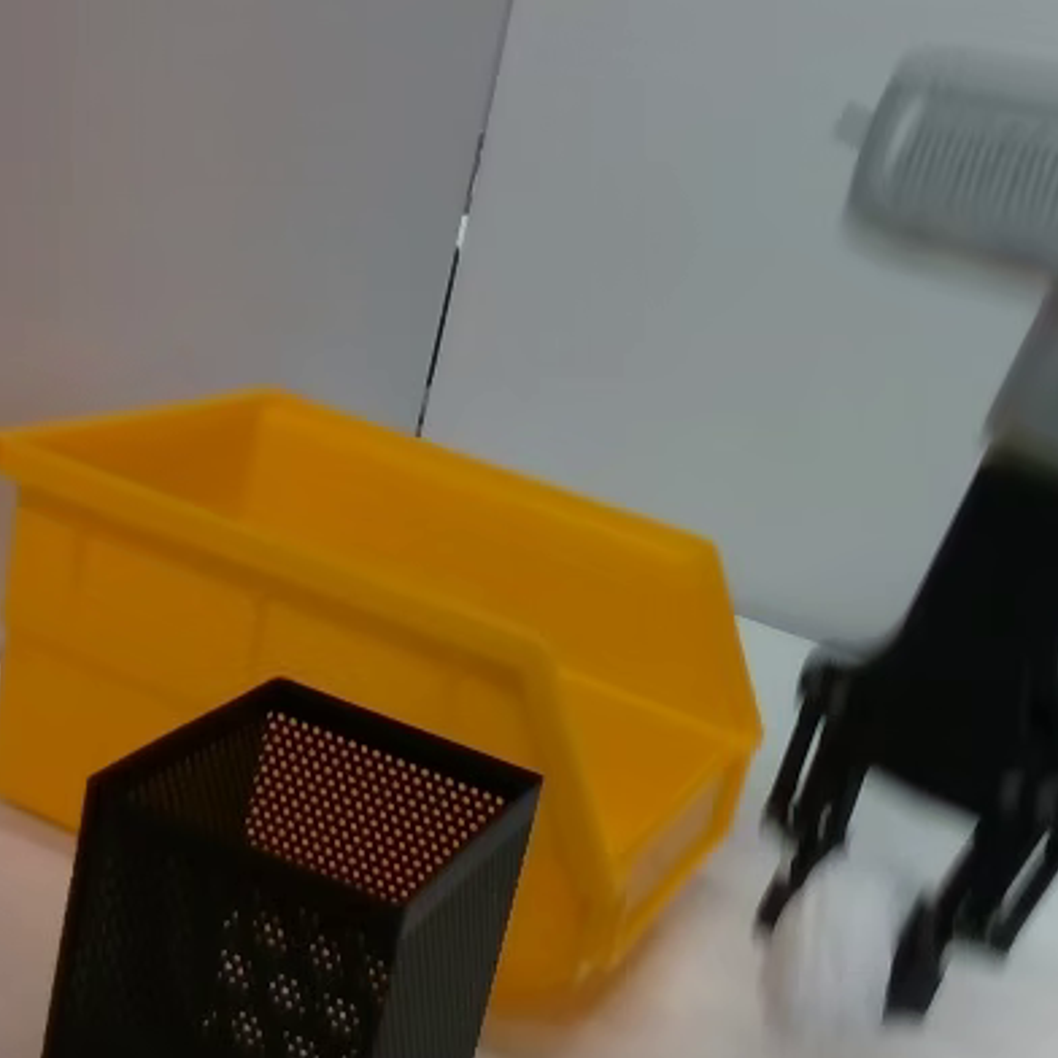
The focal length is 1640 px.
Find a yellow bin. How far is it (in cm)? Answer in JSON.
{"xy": [206, 546], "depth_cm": 45.8}
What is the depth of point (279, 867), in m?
0.315
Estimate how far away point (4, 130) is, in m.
0.537
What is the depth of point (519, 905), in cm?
44.7
